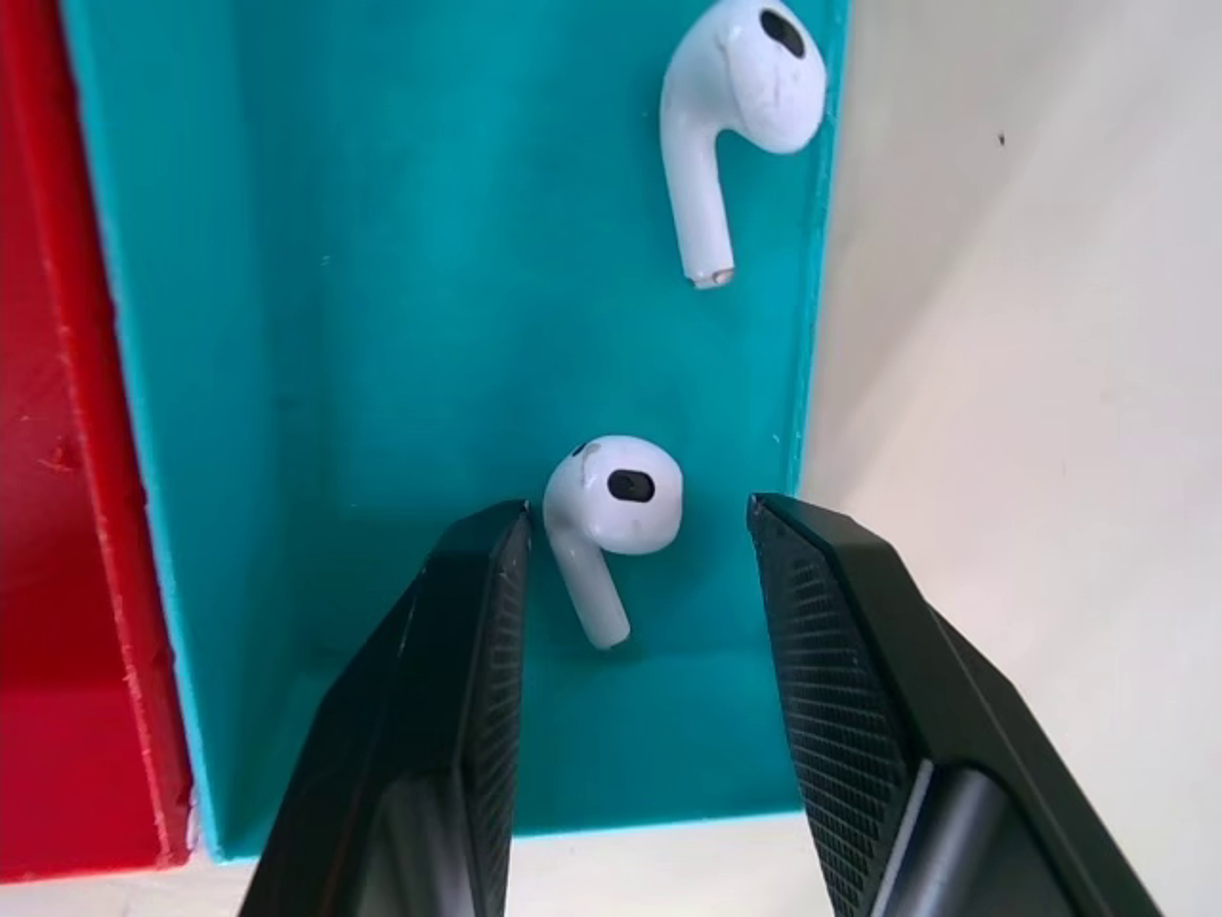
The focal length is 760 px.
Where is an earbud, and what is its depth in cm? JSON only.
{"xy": [613, 497], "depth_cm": 10.1}
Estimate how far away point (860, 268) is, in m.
0.115
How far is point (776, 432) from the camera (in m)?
0.115
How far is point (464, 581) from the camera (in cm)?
7.1
